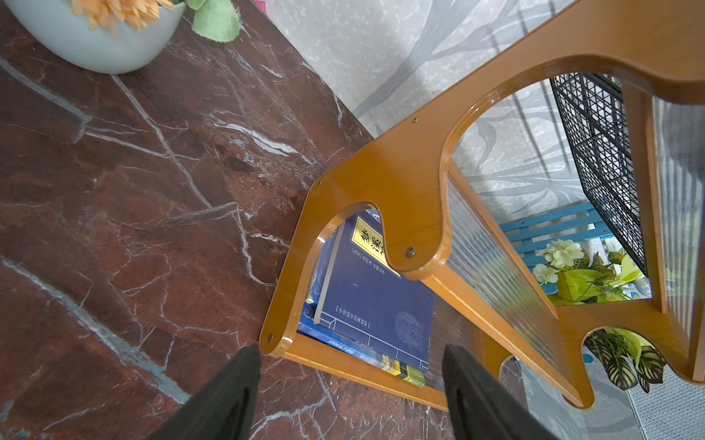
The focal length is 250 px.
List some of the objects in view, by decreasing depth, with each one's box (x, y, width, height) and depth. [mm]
blue wooden planter: [501, 203, 113, 91]; 623 mm
white artificial flower: [532, 264, 26, 20]; 492 mm
green leafy plant: [533, 240, 133, 153]; 470 mm
white artificial flower: [536, 239, 47, 30]; 470 mm
dark blue book: [314, 210, 121, 161]; 259 mm
white flower pot: [4, 0, 181, 74]; 156 mm

